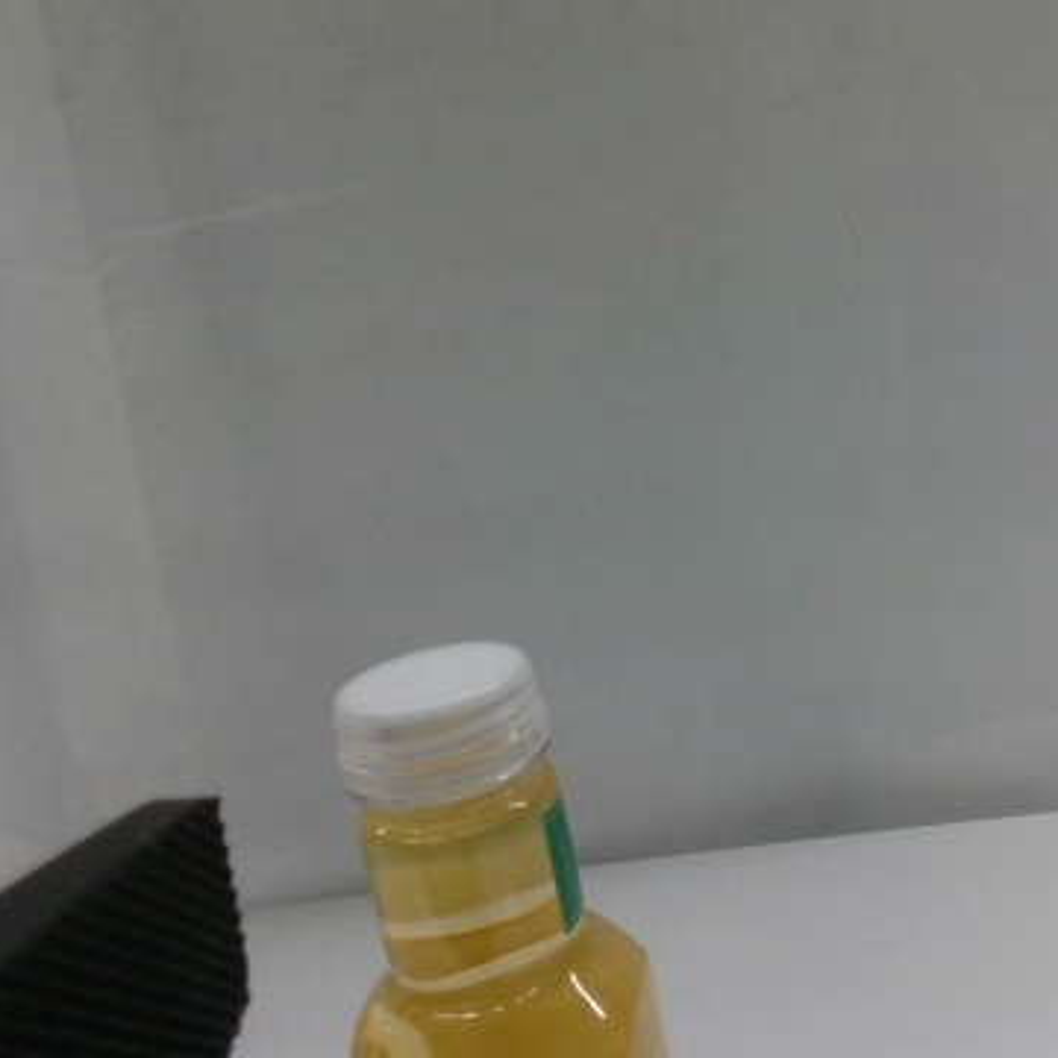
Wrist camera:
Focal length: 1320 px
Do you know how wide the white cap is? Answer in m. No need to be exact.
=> 0.04 m
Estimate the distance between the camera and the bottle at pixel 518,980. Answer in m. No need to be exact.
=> 0.25 m
